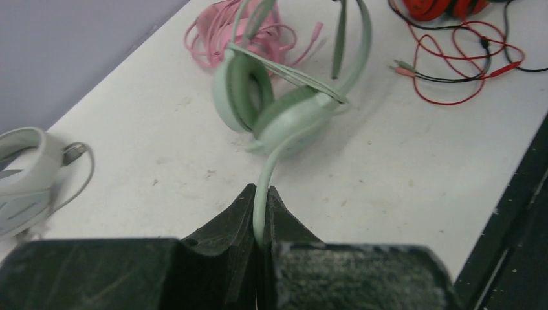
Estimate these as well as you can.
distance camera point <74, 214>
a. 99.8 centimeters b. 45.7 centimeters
b
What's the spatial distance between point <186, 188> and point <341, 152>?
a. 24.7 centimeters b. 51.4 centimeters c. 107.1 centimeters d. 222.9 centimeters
a
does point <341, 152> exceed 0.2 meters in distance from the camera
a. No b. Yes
b
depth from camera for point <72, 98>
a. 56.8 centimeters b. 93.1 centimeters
a
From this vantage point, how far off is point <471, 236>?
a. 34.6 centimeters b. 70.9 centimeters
a
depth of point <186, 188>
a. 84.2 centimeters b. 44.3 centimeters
b
